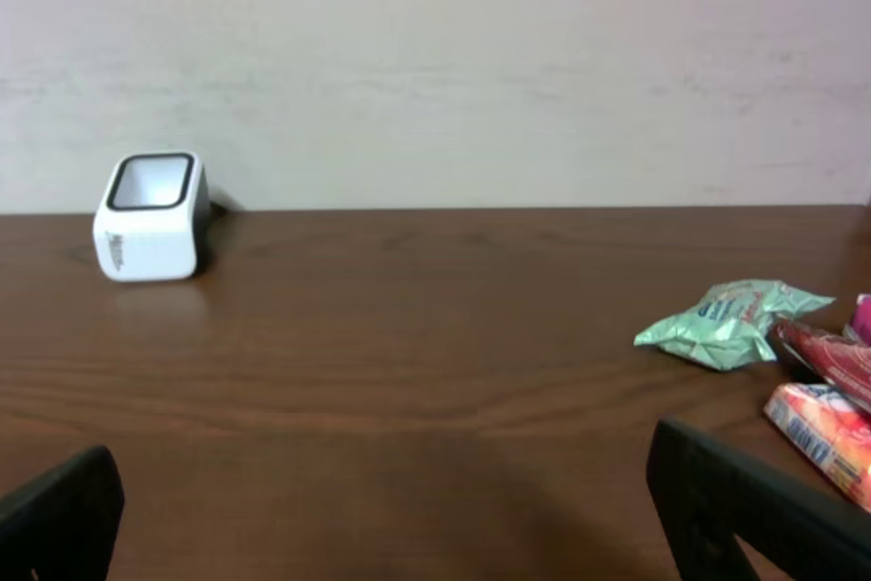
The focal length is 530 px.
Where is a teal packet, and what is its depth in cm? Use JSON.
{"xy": [716, 333], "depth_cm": 34.6}
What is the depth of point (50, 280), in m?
0.491
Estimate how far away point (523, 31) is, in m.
0.493
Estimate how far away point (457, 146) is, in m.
0.555
